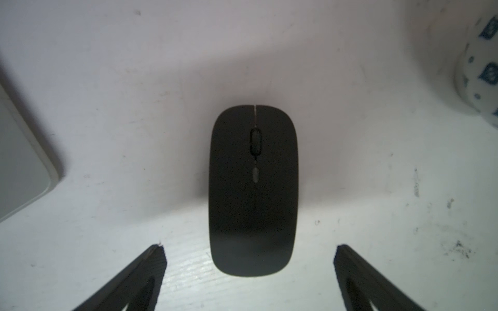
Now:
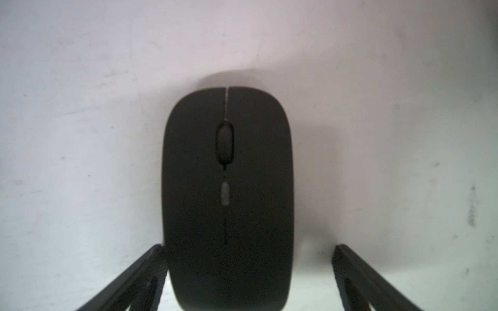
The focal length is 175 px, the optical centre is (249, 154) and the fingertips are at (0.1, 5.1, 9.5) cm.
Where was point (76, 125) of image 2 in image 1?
[136, 131]
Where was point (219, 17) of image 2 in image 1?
[244, 56]
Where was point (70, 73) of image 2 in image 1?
[133, 93]
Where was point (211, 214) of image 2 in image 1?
[245, 189]
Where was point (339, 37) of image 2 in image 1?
[323, 71]
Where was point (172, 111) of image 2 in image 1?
[216, 120]
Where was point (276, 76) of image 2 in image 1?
[283, 96]
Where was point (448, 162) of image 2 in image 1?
[398, 153]
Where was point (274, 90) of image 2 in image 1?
[282, 107]
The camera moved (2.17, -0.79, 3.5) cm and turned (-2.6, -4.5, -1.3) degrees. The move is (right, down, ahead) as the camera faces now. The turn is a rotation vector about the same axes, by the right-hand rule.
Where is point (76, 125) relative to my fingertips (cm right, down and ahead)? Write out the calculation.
Match in image 1: (136, 131)
Lens distortion: small
Corrected for the turn = (136, 131) rotated by (2.6, 4.5, 1.3) degrees = (154, 122)
Parallax in x = 154 - 76 = 78 px
Pixels from centre = 154 - 249 = -95 px
Depth = (focal length * move right - pixels from centre * move ahead) / parallax = (175 * 2.17 - (-95) * 3.5) / 78 = (379.75 - (-332.5)) / 78 = 712.25 / 78 = 9.1 cm
Right of the camera = (x - centre x) * depth / focal length = (76 - 249) * 9.1 / 175 = -9.0 cm
Down from the camera = (y - centre y) * depth / focal length = (125 - 154) * 9.1 / 175 = -1.5 cm
From the fingertips = (right, down, depth) - fingertips = (-9.0, -1.5, 9.1) - (0.1, 5.1, 9.5) = (-9.1, -6.6, -0.4) cm
Between the fingers? no
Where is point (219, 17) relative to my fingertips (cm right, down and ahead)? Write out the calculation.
Match in image 1: (244, 56)
Lens distortion: small
Corrected for the turn = (244, 56) rotated by (2.6, 4.5, 1.3) degrees = (260, 45)
Parallax in x = 260 - 219 = 41 px
Pixels from centre = 260 - 249 = 11 px
Depth = (focal length * move right - pixels from centre * move ahead) / parallax = (175 * 2.17 - 11 * 3.5) / 41 = (379.75 - 38.5) / 41 = 341.25 / 41 = 8.3 cm
Right of the camera ≈ -1.4 cm
Down from the camera ≈ -6.1 cm
From the fingertips = (right, down, depth) - fingertips = (-1.4, -6.1, 8.3) - (0.1, 5.1, 9.5) = (-1.5, -11.2, -1.2) cm
Between the fingers? no
